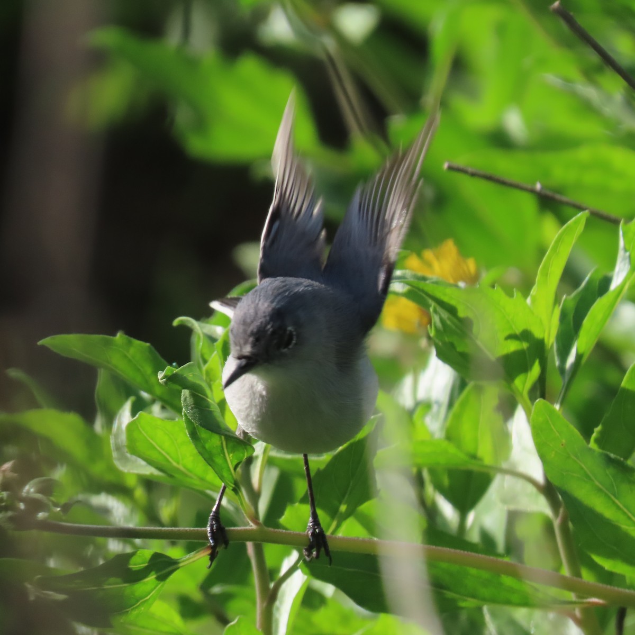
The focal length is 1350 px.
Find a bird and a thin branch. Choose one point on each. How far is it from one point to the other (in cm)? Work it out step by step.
Bird: pixel (315, 311), depth ≈ 30.4 cm
Thin branch: pixel (532, 191), depth ≈ 28.7 cm
Gap across the image ≈ 5.3 cm
Depth gap = 30.4 - 28.7 = 1.7 cm
Total distance = sqrt(gap across the image^2 + depth gap^2) = sqrt(5.3^2 + 1.7^2) = 5.6 cm
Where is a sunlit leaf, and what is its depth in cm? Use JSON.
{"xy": [438, 583], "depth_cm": 27.7}
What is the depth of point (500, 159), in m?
0.38
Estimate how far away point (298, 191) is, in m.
0.33
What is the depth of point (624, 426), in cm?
28.0
